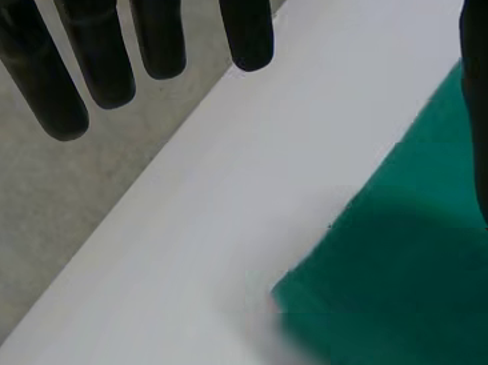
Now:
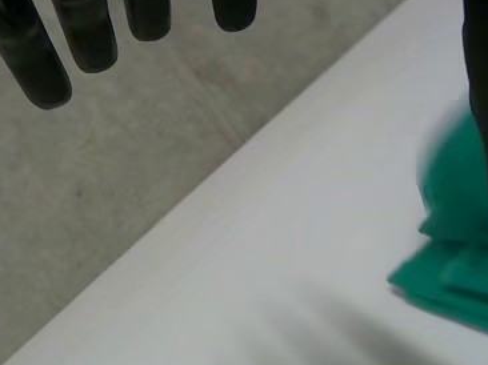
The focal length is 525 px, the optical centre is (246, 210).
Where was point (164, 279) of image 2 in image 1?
[211, 161]
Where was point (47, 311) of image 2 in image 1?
[83, 228]
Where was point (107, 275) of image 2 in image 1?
[142, 180]
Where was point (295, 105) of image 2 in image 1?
out of view
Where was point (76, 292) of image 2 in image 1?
[111, 204]
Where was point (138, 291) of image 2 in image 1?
[182, 181]
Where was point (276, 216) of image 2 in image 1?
[335, 61]
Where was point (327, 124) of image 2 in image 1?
out of view
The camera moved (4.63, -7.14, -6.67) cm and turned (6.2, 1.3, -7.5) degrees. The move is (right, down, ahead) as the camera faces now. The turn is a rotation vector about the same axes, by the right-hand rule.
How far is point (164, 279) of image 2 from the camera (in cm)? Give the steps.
In image 1: (211, 161)
Lens distortion: small
With the camera's turn undone = (211, 161) rotated by (-6.2, -1.3, 7.5) degrees = (202, 213)
Disparity in y = 213 − 279 = -66 px
Pixels from centre = 213 − 210 = 3 px
Depth = (focal length × move down − pixels from centre × move ahead) ÷ disparity = (525 × (-7.14) − 3 × (-6.67)) ÷ (-66) = (-3748.5 − (-20.01)) ÷ (-66) = -3728.49 ÷ (-66) = 56.5 cm
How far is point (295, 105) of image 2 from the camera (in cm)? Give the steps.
In image 1: out of view, so can't triangulate
Depth by eye ≈ 73.2 cm
